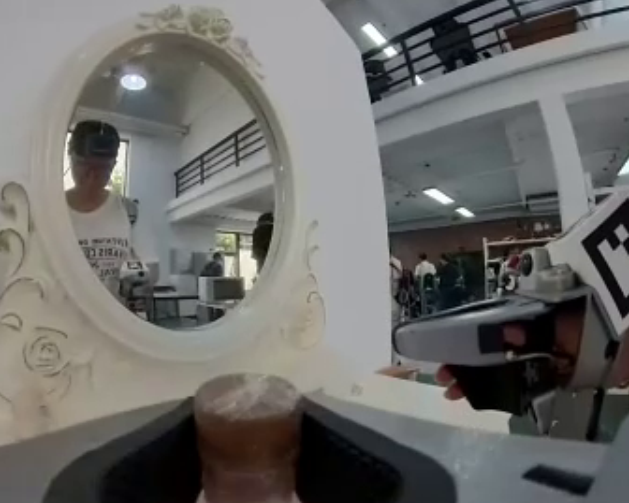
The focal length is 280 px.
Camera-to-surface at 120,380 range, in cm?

I'd say 33.0 cm.

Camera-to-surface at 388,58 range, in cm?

I'd say 329.9 cm.

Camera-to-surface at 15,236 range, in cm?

I'd say 22.9 cm.

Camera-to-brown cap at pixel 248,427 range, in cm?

I'd say 7.1 cm.

